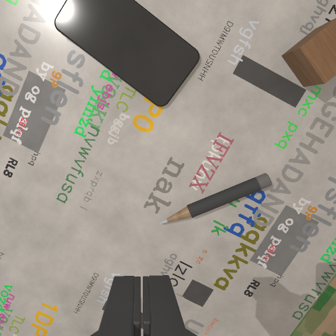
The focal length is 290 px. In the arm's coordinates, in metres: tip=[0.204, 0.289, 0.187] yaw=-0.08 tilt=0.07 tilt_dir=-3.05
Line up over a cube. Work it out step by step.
Cube: pixel (323, 53)
Where the gripper would land: (155, 165)
Offset right in the image ~ 0.167 m
Offset up in the image ~ 0.122 m
Image right, in the arm's axes = (cos(yaw), sin(yaw)) = (cos(-0.08), sin(-0.08)) = (0.997, -0.080)
Image up, in the arm's axes = (-sin(yaw), cos(yaw)) = (0.080, 0.997)
Move = offset right * image right + offset up * image up = 0.167 * (0.997, -0.080) + 0.122 * (0.080, 0.997) = (0.176, 0.108) m
New position = tip + move = (0.204, 0.289) + (0.176, 0.108) = (0.380, 0.397) m
Distance to move = sqrt(0.176**2 + 0.108**2) = 0.206 m
Already lined up (within 0.02 m)? 0.206 >= 0.02, so no
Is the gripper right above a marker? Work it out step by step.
Marker: pixel (222, 198)
Where the gripper would land: (155, 165)
Offset right in the image ~ 0.081 m
Offset up in the image ~ -0.037 m
Image right, in the arm's axes = (cos(yaw), sin(yaw)) = (cos(-0.08), sin(-0.08)) = (0.997, -0.080)
Image up, in the arm's axes = (-sin(yaw), cos(yaw)) = (0.080, 0.997)
Move = offset right * image right + offset up * image up = 0.081 * (0.997, -0.080) + (-0.037) * (0.080, 0.997) = (0.078, -0.043) m
New position = tip + move = (0.204, 0.289) + (0.078, -0.043) = (0.282, 0.246) m
Distance to move = sqrt(0.078**2 + (-0.043)**2) = 0.089 m
Lined up (within 0.02 m)? 0.089 >= 0.02, so no
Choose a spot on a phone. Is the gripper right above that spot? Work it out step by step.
Phone: pixel (130, 45)
Where the gripper would land: (155, 165)
Offset right in the image ~ -0.027 m
Offset up in the image ~ 0.139 m
Image right, in the arm's axes = (cos(yaw), sin(yaw)) = (cos(-0.08), sin(-0.08)) = (0.997, -0.080)
Image up, in the arm's axes = (-sin(yaw), cos(yaw)) = (0.080, 0.997)
Move = offset right * image right + offset up * image up = -0.027 * (0.997, -0.080) + 0.139 * (0.080, 0.997) = (-0.016, 0.141) m
New position = tip + move = (0.204, 0.289) + (-0.016, 0.141) = (0.188, 0.430) m
Distance to move = sqrt((-0.016)**2 + 0.141**2) = 0.142 m
Lined up (within 0.02 m)? 0.142 >= 0.02, so no
